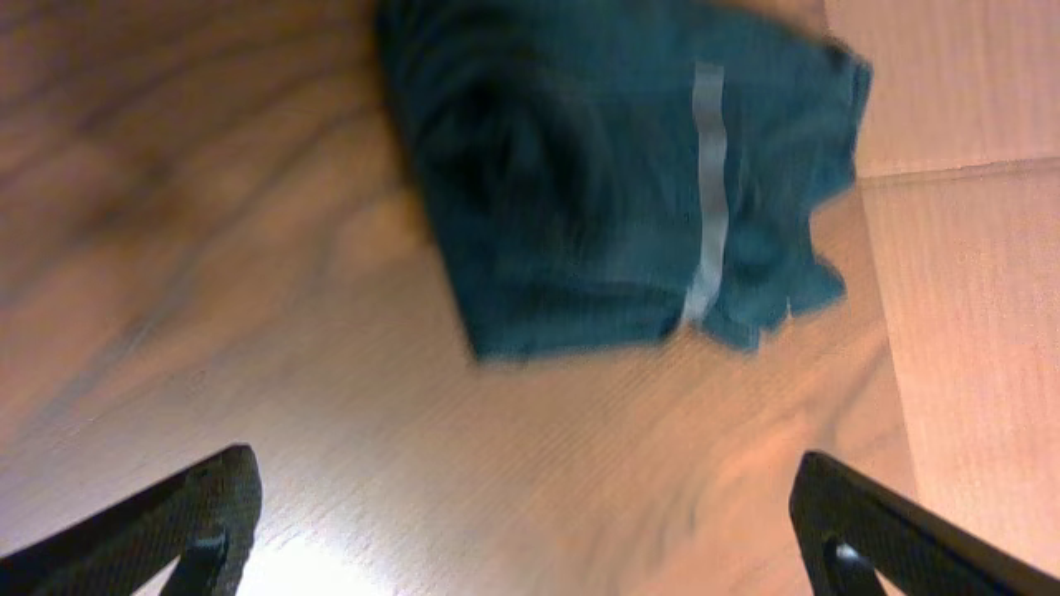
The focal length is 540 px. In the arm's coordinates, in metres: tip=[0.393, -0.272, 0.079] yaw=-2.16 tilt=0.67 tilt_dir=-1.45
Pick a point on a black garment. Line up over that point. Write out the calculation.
Black garment: pixel (542, 83)
Spot straight below the gripper: (379, 400)
Gap right in the image ~ 0.053 m
Gap up in the image ~ 0.108 m
Image right, in the arm's axes = (cos(yaw), sin(yaw)) = (cos(-2.16), sin(-2.16)) = (-0.556, -0.831)
Image up, in the arm's axes = (-sin(yaw), cos(yaw)) = (0.831, -0.556)
Move = gap right * image right + gap up * image up = 0.053 * (-0.556, -0.831) + 0.108 * (0.831, -0.556) = (0.060, -0.104) m
Target = tip + move = (0.393, -0.272) + (0.060, -0.104) = (0.453, -0.376) m
Distance to move = sqrt(0.060**2 + (-0.104)**2) = 0.120 m
Lined up already (within 0.02 m)? 0.120 >= 0.02, so no
